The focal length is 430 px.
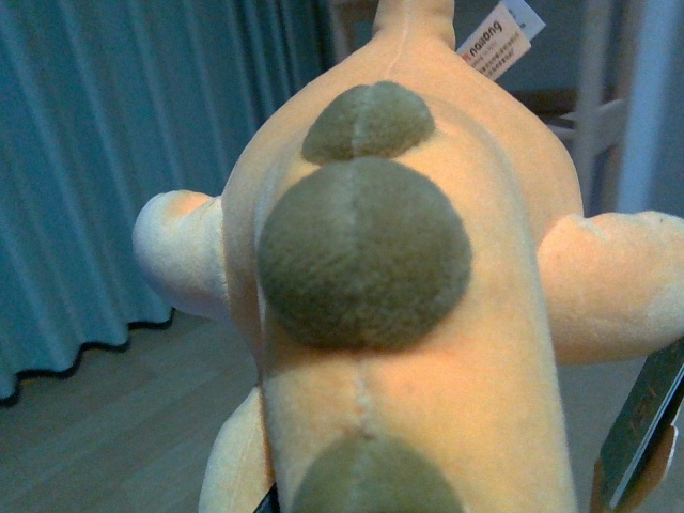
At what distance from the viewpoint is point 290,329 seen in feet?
0.20

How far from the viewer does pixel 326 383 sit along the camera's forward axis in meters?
0.06

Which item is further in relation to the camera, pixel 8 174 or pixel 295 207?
pixel 8 174

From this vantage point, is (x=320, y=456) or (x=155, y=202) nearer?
(x=320, y=456)

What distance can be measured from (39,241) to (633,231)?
4.054 ft

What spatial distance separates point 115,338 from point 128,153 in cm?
50.1

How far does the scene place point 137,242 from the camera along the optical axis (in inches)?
5.50

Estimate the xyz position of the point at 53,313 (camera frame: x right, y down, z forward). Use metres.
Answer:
(-0.733, 0.133, 1.072)

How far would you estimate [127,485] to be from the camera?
2.508 feet

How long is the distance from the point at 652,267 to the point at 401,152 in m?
0.08

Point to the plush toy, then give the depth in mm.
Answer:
(395,289), 55 mm

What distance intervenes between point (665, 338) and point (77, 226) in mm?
1180

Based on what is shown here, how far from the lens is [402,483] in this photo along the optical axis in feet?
0.17

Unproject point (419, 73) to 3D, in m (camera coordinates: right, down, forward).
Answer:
(0.022, -0.054, 0.121)

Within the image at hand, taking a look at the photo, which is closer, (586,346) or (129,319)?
(586,346)

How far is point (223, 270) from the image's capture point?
0.384ft

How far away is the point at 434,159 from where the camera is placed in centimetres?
6.6

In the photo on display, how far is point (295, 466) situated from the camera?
0.06m
